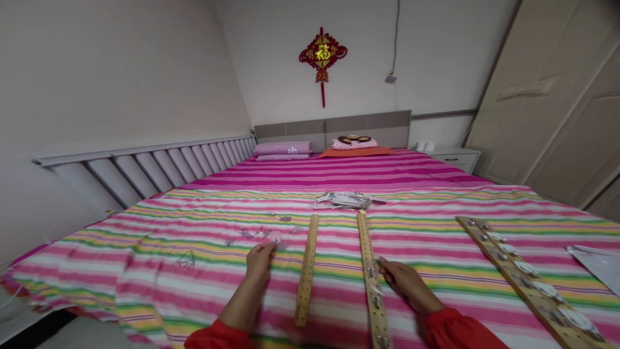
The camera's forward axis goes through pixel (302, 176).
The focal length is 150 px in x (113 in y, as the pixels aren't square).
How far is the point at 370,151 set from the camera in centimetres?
172.4

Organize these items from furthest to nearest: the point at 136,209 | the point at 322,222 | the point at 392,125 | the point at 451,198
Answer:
the point at 392,125 > the point at 136,209 > the point at 451,198 > the point at 322,222

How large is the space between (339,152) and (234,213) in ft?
4.50

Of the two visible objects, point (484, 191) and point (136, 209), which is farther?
point (136, 209)

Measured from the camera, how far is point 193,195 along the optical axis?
1.00 meters

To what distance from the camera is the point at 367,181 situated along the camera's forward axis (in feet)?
3.29

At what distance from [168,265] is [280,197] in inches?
20.97

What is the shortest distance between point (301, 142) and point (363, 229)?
1.47 metres

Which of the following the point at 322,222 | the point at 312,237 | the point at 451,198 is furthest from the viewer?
the point at 451,198

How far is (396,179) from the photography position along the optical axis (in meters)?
0.99

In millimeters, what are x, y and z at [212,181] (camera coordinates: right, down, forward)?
(-738, 58, 1248)

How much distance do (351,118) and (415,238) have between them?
1898mm

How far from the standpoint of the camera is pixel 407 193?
78.0cm

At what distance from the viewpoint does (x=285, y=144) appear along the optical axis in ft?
5.81

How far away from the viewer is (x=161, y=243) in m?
0.59

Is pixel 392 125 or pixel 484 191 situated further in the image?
pixel 392 125

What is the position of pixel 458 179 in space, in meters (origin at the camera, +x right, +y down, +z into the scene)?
(0.984, 0.031, 0.962)

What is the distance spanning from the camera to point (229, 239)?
0.57m

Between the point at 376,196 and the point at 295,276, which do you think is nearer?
the point at 295,276

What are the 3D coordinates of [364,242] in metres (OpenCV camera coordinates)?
(0.195, 0.277, 0.482)

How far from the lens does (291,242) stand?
519 mm

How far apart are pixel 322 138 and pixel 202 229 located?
1.88m

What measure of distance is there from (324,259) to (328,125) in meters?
2.00
